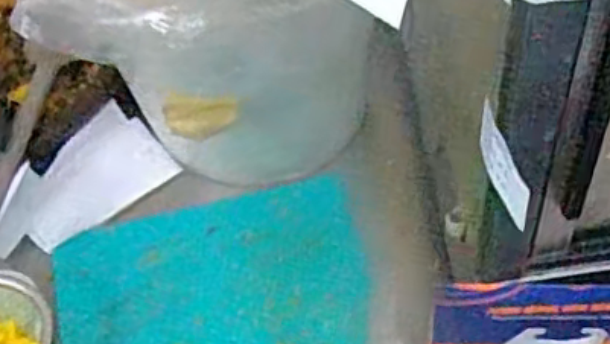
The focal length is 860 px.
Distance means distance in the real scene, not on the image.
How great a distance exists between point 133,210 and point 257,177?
115mm

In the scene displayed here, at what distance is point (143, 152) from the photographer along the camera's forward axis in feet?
2.615

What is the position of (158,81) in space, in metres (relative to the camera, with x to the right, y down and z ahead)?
(-0.104, -0.065, 0.652)

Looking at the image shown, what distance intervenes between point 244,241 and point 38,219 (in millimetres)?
169

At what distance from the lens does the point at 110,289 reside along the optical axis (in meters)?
0.705

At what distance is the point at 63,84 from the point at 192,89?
0.187 meters

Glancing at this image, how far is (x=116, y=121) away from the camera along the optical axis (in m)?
0.792

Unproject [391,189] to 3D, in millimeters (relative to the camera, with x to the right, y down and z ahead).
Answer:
(79, 16, 768)

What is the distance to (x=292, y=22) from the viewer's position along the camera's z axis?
2.222 ft

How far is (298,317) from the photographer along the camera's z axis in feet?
2.277

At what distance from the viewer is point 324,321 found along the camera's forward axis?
27.13 inches

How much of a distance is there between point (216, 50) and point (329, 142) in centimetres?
18.3

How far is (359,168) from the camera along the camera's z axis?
79.5 centimetres

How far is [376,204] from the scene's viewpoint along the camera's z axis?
0.761 meters

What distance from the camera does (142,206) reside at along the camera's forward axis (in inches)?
31.23

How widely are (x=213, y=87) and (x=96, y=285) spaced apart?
0.607 ft

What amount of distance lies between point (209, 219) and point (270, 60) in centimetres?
15.9

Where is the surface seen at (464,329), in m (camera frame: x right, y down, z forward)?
(0.103, 0.101, 0.537)
